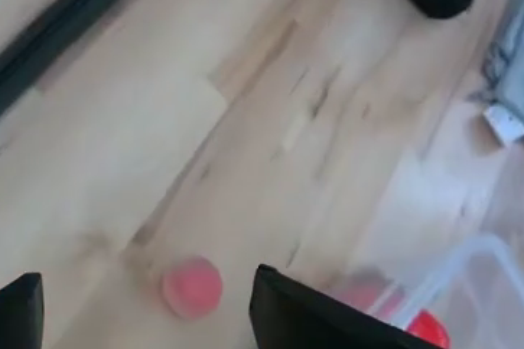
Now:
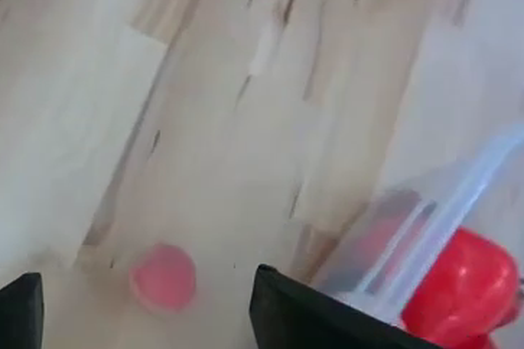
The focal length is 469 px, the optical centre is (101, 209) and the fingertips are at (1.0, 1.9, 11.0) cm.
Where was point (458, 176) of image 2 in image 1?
[430, 265]
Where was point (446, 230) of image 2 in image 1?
[415, 308]
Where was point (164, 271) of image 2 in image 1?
[196, 280]
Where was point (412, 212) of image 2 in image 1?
[386, 289]
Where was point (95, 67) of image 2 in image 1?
[174, 100]
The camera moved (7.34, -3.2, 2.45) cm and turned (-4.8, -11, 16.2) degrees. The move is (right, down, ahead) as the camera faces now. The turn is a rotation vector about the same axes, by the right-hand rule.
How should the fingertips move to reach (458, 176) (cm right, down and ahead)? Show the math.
In image 1: (430, 265)
Lens distortion: small
Without the rotation = (430, 265) rotated by (4.8, 11, -16.2) degrees = (585, 107)
Parallax in x = 585 - 458 = 127 px
Pixels from centre = 585 - 101 = 484 px
Depth = (focal length * move right - pixels from centre * move ahead) / parallax = (469 * 7.34 - 484 * 2.45) / 127 = (3442.46 - 1185.8) / 127 = 2256.66 / 127 = 17.8 cm
Right of the camera ≈ 13.8 cm
Down from the camera ≈ -1.2 cm
From the fingertips = (right, down, depth) - fingertips = (13.8, -1.2, 17.8) - (1.0, 1.9, 11.0) = (12.8, -3.1, 6.8) cm
Between the fingers? no
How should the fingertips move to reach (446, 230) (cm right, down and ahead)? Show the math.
In image 1: (415, 308)
Lens distortion: small
Without the rotation = (415, 308) rotated by (4.8, 11, -16.2) degrees = (576, 161)
Parallax in x = 576 - 446 = 130 px
Pixels from centre = 576 - 101 = 475 px
Depth = (focal length * move right - pixels from centre * move ahead) / parallax = (469 * 7.34 - 475 * 2.45) / 130 = (3442.46 - 1163.75) / 130 = 2278.71 / 130 = 17.5 cm
Right of the camera ≈ 13.1 cm
Down from the camera ≈ 0.8 cm
From the fingertips = (right, down, depth) - fingertips = (13.1, 0.8, 17.5) - (1.0, 1.9, 11.0) = (12.1, -1.1, 6.5) cm
Between the fingers? no
